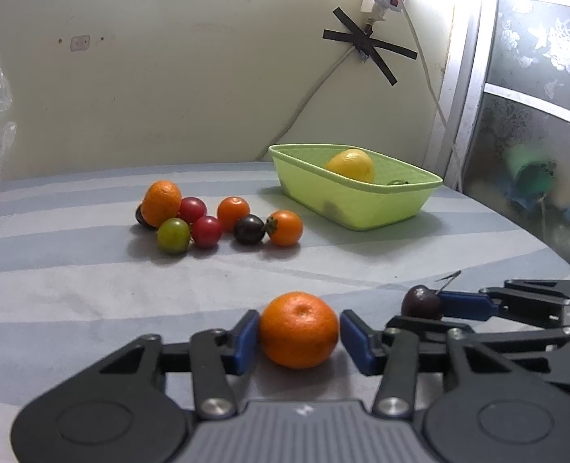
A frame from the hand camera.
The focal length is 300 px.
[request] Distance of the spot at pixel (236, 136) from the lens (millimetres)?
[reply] 495 mm
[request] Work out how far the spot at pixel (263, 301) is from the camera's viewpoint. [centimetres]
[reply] 18.6 cm
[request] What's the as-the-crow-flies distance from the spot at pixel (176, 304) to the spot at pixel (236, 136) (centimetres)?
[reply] 38.4 cm
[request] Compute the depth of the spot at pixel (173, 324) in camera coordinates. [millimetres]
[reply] 158 mm
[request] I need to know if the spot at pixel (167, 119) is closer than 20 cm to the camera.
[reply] No
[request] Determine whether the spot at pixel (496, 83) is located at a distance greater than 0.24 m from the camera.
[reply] Yes
